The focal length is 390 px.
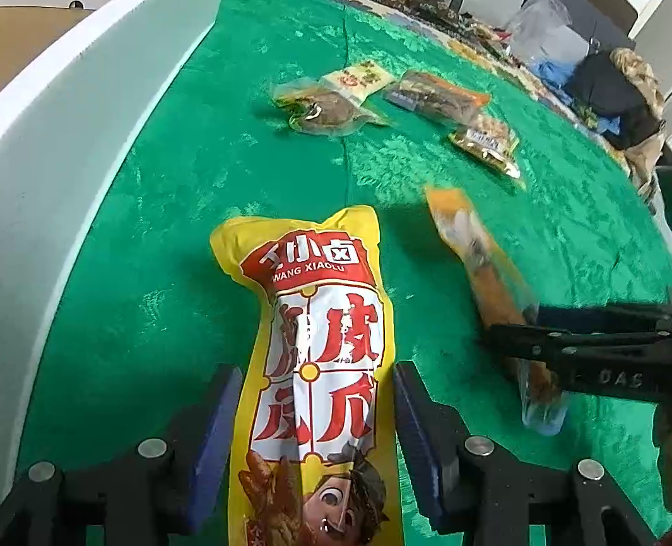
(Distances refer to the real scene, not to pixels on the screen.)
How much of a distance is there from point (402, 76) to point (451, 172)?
0.496ft

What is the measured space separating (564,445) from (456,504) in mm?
215

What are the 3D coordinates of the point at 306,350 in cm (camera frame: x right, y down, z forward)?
(-0.8, 2.2, 10.9)

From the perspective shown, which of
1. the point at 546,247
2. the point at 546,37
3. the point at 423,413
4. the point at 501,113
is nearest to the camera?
the point at 423,413

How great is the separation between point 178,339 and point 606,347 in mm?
200

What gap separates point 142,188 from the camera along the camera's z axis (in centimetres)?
19.8

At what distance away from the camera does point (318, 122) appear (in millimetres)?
267

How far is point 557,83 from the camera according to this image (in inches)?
44.19

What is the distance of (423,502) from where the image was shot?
7.3cm

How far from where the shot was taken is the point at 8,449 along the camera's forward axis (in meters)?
0.098

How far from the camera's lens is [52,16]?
0.248m

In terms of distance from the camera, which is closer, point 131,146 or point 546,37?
point 131,146

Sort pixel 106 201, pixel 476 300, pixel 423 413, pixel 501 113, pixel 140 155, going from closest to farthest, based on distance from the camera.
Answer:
pixel 423 413
pixel 106 201
pixel 140 155
pixel 476 300
pixel 501 113

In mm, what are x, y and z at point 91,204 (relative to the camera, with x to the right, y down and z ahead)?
(-125, -36, 170)

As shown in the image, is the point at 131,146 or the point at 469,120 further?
the point at 469,120

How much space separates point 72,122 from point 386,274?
0.184 m

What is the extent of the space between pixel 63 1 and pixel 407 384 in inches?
18.26

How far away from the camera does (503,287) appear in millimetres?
242

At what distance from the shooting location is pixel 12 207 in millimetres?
86

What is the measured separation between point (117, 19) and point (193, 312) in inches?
5.40

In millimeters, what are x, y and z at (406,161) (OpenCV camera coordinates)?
(59, -92, 311)

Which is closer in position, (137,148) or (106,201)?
(106,201)

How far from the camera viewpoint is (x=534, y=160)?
1.440 feet
